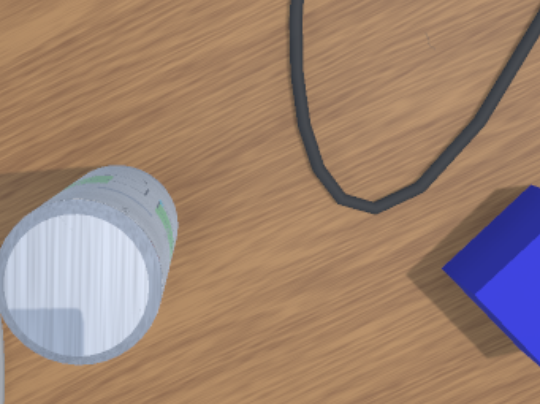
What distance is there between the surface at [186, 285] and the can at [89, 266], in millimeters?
141 mm
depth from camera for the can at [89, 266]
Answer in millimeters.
285 mm
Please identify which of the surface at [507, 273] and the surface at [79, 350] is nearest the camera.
the surface at [79, 350]
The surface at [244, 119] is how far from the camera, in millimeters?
416 mm
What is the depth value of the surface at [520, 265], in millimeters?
375 mm
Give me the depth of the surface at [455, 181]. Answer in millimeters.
425 mm
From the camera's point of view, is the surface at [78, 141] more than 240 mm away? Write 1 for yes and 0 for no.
1
